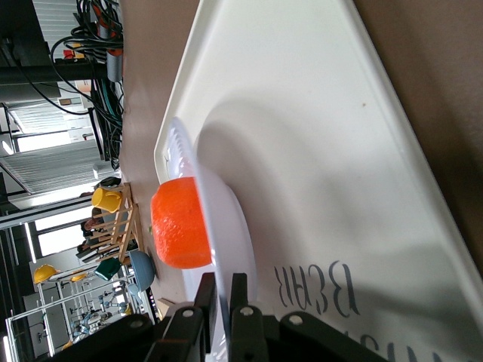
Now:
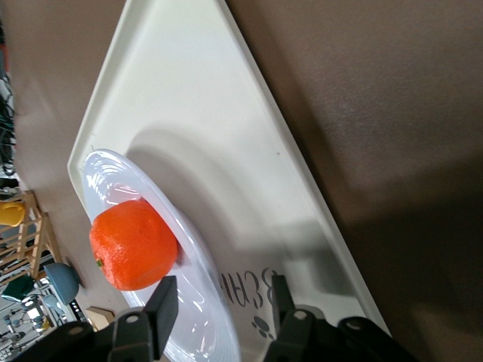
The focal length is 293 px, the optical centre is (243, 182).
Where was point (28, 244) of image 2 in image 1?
[120, 230]
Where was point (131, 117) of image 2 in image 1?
[210, 92]
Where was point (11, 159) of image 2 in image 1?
[118, 154]
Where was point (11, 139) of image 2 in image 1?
[120, 136]
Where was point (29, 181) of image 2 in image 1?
[127, 174]
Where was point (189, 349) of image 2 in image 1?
hidden
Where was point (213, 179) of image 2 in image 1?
[284, 150]
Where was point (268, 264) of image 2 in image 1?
[339, 257]
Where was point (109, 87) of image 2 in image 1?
[193, 64]
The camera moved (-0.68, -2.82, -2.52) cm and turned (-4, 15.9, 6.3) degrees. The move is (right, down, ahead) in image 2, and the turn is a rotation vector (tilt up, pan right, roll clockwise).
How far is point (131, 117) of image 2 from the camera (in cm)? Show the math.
Same point in image 1: (210, 92)
Lens distortion: small
With the camera's turn undone = (210, 92) rotated by (4, -15.9, -6.3) degrees = (108, 70)
Disparity in y = 70 − 117 = -47 px
Pixels from centre = 70 − 182 = -112 px
Depth = (focal length × move down − pixels from centre × move ahead) ÷ disparity = (293 × (-2.82) − (-112) × (-2.52)) ÷ (-47) = (-826.26 − 282.24) ÷ (-47) = -1108.5 ÷ (-47) = 23.6 cm
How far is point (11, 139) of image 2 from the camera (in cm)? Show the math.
Same point in image 1: (120, 136)
Lens distortion: small
With the camera's turn undone = (120, 136) rotated by (4, -15.9, -6.3) degrees = (-1, 126)
Disparity in y = 126 − 139 = -13 px
Pixels from centre = 126 − 182 = -56 px
Depth = (focal length × move down − pixels from centre × move ahead) ÷ disparity = (293 × (-2.82) − (-56) × (-2.52)) ÷ (-13) = (-826.26 − 141.12) ÷ (-13) = -967.38 ÷ (-13) = 74.4 cm
